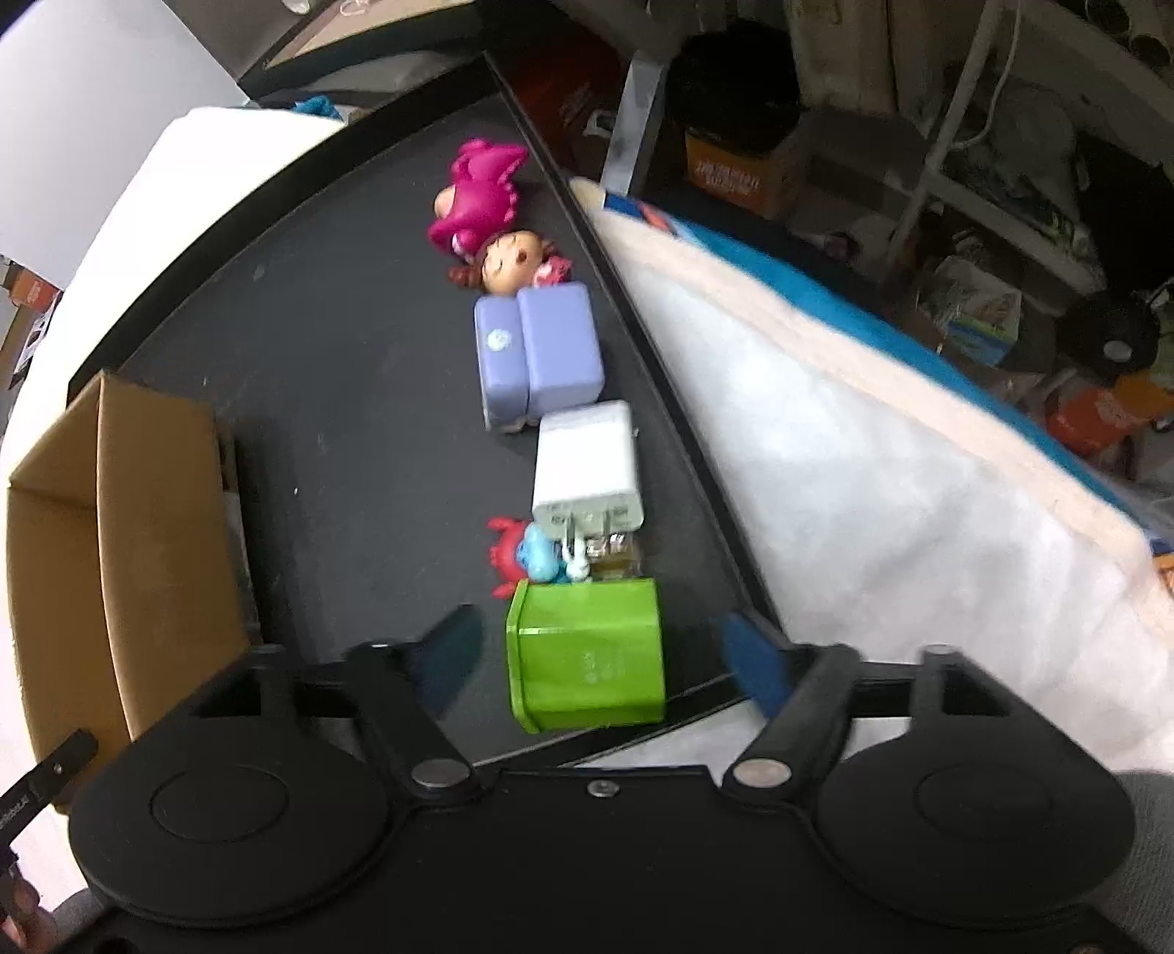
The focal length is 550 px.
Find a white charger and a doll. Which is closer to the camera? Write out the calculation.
White charger: at (588, 462), depth ≈ 18.2 cm
Doll: at (514, 260), depth ≈ 20.5 cm
Depths: 18.2 < 20.5
Closer to the camera: white charger
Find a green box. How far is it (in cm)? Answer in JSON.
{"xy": [588, 653], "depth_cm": 15.7}
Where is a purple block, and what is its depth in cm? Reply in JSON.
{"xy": [540, 352], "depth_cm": 18.4}
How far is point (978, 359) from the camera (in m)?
0.424
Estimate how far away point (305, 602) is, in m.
0.227
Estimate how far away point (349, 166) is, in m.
0.264
